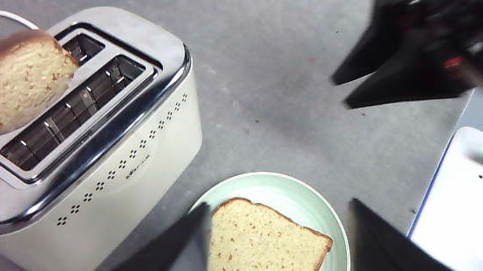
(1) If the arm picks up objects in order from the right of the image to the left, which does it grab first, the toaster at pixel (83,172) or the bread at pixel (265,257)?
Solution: the bread
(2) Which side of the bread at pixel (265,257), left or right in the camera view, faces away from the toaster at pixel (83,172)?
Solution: right
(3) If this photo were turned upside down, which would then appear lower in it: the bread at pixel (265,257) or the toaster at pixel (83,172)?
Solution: the toaster
